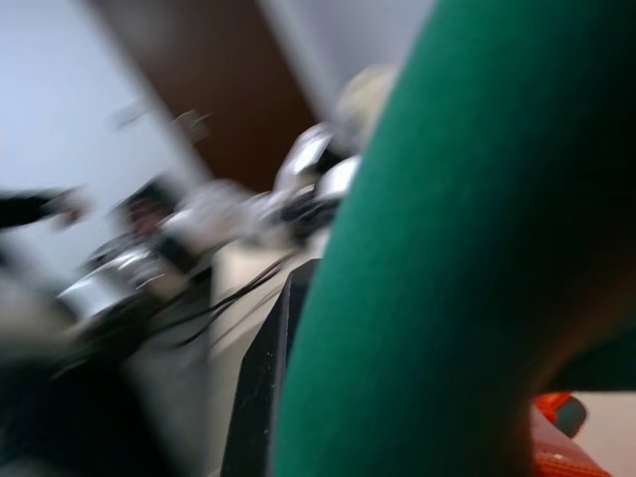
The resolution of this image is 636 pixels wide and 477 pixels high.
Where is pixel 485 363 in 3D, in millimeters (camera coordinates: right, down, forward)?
(26, 19, 58)

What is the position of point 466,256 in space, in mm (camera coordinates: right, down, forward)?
(22, 3, 56)

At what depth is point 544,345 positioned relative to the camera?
0.202 feet

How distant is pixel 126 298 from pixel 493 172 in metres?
0.403

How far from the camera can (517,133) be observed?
52mm

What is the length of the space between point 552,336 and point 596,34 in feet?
0.141

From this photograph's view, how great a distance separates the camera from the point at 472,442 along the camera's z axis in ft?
0.198

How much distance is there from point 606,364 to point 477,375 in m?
0.030

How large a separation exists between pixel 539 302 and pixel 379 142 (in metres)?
0.034

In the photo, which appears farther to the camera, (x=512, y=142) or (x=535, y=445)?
(x=535, y=445)

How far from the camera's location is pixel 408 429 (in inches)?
2.29

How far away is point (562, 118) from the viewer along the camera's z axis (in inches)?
2.02

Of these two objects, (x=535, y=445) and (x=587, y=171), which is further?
(x=535, y=445)

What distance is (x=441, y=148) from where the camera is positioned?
0.055 meters

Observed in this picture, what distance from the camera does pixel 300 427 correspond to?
61mm

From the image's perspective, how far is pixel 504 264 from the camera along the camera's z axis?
0.184 feet
